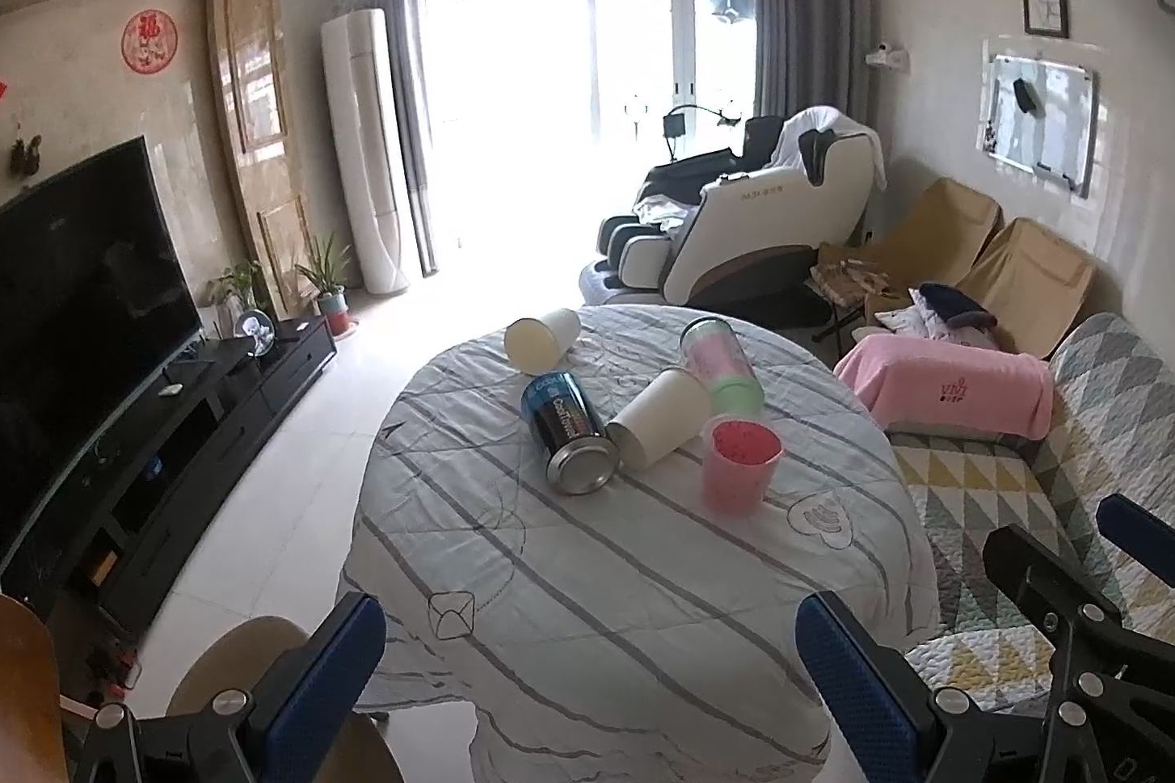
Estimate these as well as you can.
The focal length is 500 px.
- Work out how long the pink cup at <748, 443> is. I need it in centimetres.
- Around 8.3 centimetres
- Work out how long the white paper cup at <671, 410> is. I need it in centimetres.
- Around 10.0 centimetres
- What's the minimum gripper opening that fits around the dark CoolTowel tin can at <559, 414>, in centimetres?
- Around 5.1 centimetres
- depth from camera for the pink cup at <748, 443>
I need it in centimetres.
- Around 41.4 centimetres
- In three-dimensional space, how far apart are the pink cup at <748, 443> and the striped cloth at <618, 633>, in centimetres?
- Around 19.6 centimetres
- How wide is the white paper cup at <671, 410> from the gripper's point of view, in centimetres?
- Around 5.9 centimetres
